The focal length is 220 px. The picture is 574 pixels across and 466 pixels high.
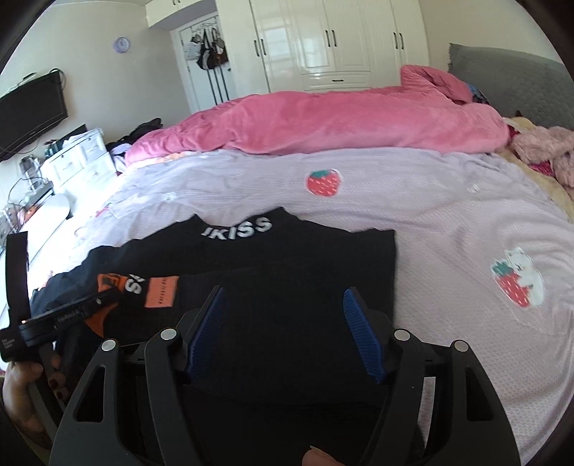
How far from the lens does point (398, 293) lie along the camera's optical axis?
176 mm

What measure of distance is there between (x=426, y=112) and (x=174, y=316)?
1.874ft

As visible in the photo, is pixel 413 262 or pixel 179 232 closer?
pixel 413 262

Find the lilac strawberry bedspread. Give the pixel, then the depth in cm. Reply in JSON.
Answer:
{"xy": [448, 215], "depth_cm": 23.3}

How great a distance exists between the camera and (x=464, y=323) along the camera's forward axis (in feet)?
0.435

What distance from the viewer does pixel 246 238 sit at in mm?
265

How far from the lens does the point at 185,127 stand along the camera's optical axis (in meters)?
0.749

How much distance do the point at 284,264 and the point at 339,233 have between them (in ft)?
0.242

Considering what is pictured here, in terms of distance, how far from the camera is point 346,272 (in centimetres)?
19.5

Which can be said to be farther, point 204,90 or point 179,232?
point 204,90

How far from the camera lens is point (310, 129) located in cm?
41.2

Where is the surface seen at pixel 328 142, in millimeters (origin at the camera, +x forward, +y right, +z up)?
(411, 87, 189)

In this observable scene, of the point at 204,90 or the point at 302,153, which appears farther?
the point at 204,90

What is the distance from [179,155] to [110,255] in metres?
0.499

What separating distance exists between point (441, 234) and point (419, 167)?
6.94 inches

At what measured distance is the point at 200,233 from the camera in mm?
284

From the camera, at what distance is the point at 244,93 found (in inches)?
85.68

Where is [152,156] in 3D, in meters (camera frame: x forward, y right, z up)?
(0.743, -0.545, 0.325)
